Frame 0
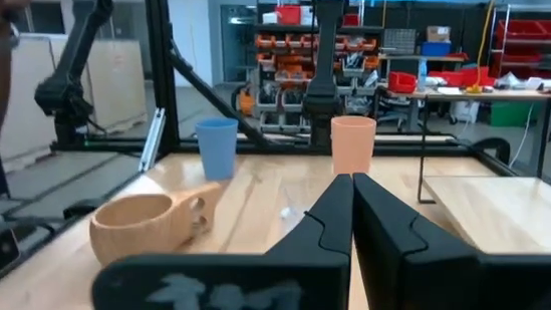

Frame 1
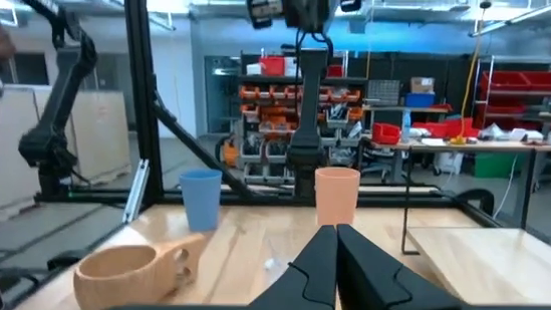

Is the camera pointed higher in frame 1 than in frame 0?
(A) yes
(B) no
A
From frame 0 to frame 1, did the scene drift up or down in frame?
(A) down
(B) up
A
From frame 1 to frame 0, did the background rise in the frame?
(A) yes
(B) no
A
